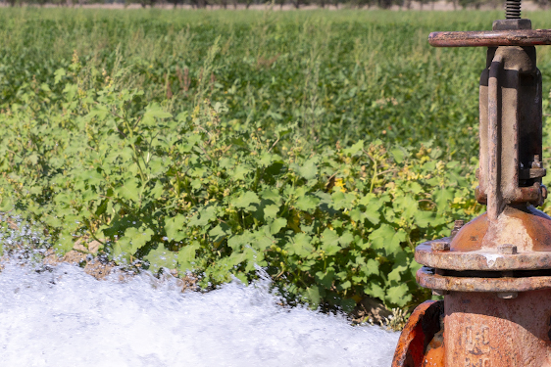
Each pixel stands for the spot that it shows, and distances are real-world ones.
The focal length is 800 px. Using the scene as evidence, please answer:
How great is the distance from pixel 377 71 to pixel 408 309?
17.4 feet

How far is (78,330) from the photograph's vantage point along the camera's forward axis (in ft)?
9.04

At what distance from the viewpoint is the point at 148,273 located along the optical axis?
3.33 meters

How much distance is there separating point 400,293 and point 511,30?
5.63 ft

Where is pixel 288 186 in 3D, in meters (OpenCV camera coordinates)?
(0.06, 0.01, 3.56)

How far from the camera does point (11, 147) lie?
15.3 ft

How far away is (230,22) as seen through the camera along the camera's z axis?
79.7ft

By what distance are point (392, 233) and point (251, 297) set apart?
0.64 meters

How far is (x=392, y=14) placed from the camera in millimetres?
38361

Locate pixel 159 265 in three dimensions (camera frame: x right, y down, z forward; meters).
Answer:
(-0.48, 0.34, 3.32)

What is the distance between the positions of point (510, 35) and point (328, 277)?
1832 millimetres

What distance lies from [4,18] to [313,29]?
878 cm

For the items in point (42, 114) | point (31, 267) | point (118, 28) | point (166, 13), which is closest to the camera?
point (31, 267)

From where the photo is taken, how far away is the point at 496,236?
1668 millimetres

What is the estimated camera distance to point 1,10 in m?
31.1

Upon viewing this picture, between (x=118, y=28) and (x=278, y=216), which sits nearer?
(x=278, y=216)

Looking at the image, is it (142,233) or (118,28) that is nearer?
(142,233)

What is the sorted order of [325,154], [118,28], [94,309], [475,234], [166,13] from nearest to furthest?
[475,234], [94,309], [325,154], [118,28], [166,13]

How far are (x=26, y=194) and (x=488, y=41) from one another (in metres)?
2.89

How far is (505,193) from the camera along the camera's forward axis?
169 cm

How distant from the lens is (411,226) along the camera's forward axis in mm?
3416

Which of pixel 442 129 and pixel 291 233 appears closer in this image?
pixel 291 233

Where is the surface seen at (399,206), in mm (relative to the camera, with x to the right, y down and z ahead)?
(535, 102, 3464)
